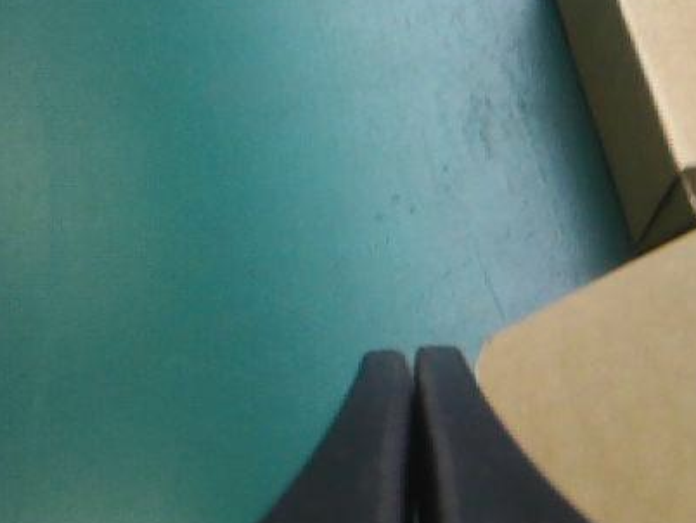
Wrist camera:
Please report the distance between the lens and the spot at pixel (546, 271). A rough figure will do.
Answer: That's 40 centimetres.
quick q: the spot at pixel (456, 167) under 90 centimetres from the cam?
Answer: yes
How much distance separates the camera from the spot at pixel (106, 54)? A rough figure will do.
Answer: It's roughly 47 centimetres from the lens.
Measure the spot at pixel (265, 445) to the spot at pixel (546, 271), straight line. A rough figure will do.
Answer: The distance is about 15 centimetres.
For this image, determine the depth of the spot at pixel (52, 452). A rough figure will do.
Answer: I'd say 41 centimetres.
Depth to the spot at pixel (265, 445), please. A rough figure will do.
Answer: 39 centimetres.
